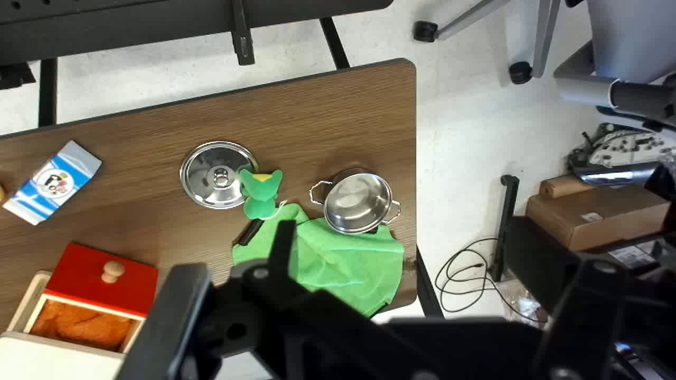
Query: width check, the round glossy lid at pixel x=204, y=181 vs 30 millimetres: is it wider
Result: Yes
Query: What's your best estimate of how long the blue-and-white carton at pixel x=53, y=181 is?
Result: Approx. 101 millimetres
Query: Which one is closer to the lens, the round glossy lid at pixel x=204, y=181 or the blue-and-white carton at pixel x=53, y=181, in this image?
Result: The blue-and-white carton
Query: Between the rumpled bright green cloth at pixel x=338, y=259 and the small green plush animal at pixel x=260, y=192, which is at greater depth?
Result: The rumpled bright green cloth
